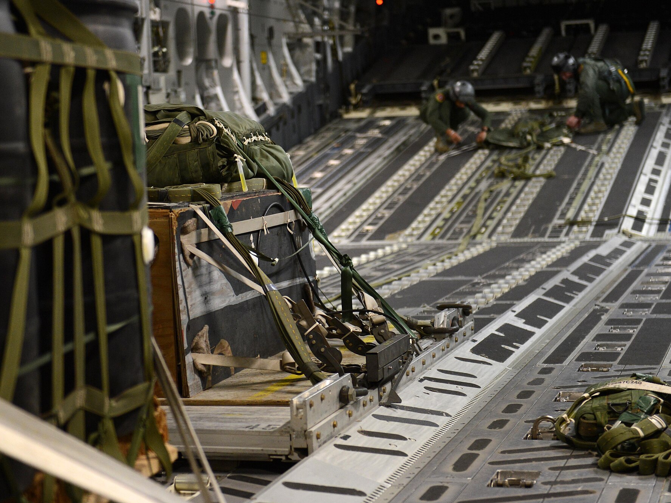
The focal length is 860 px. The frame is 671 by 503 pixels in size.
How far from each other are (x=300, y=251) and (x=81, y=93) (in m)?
2.55

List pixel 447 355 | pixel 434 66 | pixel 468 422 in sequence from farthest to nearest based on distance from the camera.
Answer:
pixel 434 66 → pixel 447 355 → pixel 468 422

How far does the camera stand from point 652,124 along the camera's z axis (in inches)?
444

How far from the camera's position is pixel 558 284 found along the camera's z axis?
609 cm

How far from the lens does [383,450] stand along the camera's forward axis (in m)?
2.96

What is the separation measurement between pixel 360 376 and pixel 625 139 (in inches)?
332

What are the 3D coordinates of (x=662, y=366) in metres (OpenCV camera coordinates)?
(1.54, 0.54, 4.02)

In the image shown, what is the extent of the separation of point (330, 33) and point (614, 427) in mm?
9997

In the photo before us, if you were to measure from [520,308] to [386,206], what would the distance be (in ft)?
14.8

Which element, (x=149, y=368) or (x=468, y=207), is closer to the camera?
(x=149, y=368)

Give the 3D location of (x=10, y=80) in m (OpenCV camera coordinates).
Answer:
(-0.56, -0.29, 1.48)

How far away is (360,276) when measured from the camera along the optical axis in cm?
395

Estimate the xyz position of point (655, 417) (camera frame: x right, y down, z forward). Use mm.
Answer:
(1063, 552, 2829)

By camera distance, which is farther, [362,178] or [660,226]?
[362,178]

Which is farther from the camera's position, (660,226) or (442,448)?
(660,226)

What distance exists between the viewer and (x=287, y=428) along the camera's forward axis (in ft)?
9.57

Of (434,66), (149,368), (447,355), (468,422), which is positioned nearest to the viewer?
(149,368)

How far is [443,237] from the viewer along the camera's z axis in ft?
28.4

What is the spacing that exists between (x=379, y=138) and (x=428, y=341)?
8.13m

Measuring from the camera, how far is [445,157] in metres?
11.1

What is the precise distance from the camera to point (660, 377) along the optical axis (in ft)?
12.5

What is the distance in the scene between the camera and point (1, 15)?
57.8 inches

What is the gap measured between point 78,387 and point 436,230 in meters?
7.39
